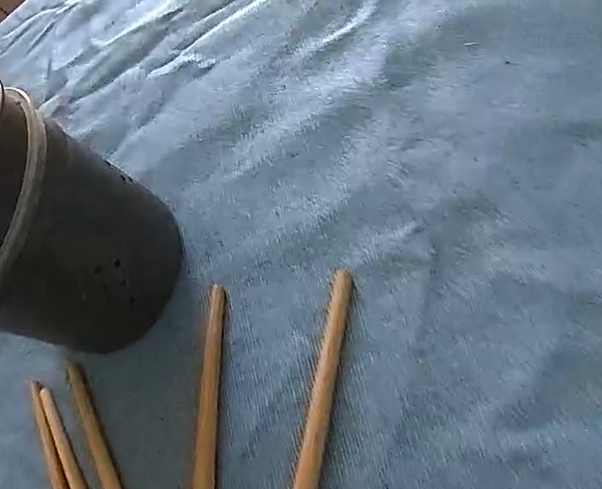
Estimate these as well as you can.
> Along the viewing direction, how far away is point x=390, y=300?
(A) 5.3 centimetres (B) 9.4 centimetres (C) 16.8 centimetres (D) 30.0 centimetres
C
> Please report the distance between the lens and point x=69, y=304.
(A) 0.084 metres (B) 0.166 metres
B
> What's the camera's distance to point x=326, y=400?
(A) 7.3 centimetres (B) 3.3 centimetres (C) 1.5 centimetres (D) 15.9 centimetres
D
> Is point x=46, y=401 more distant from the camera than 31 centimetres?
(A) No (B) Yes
A
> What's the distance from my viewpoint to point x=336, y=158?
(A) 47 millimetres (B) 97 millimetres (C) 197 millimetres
C
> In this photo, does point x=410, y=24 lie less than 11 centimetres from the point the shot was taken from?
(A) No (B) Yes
A
